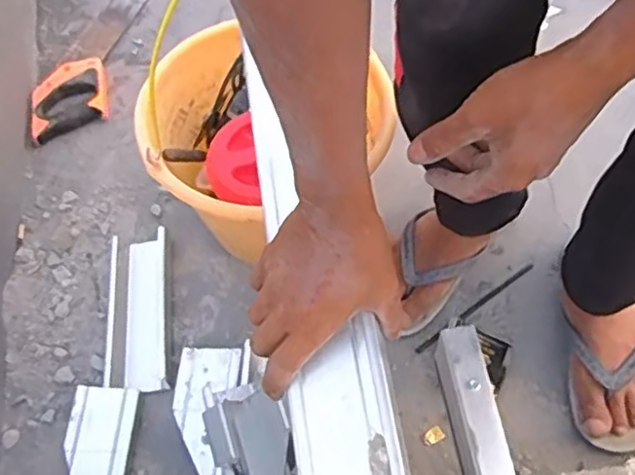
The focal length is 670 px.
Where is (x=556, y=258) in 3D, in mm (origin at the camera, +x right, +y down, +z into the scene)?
(317, 28, 886)

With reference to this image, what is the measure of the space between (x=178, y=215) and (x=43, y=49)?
1.510 feet

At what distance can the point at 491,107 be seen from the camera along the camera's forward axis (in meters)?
0.424

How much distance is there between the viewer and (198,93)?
2.908ft

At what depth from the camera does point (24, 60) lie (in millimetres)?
1146

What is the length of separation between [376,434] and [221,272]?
0.485m

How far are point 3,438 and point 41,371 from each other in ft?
0.294

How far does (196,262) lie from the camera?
929mm

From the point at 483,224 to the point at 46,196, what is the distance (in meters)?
0.639

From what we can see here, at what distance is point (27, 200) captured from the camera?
99.6 cm

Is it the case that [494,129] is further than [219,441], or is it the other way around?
[219,441]

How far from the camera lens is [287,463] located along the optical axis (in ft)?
2.409

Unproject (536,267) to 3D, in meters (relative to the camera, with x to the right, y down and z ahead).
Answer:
(0.289, 0.039, 0.883)

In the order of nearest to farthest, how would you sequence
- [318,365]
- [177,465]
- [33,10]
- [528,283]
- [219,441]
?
[318,365] < [219,441] < [177,465] < [528,283] < [33,10]

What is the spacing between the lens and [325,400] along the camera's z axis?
1.646 feet

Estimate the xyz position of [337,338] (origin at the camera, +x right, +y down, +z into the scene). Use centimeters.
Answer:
(1.5, 7.8, 51.7)

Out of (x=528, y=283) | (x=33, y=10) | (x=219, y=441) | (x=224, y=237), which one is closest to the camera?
(x=219, y=441)

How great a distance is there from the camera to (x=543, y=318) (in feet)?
2.808

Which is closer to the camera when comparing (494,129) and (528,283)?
(494,129)

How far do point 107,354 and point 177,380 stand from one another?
9.7cm

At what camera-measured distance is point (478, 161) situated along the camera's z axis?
501 mm

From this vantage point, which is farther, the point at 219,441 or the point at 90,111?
the point at 90,111

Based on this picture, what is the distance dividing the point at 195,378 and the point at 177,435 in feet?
0.230
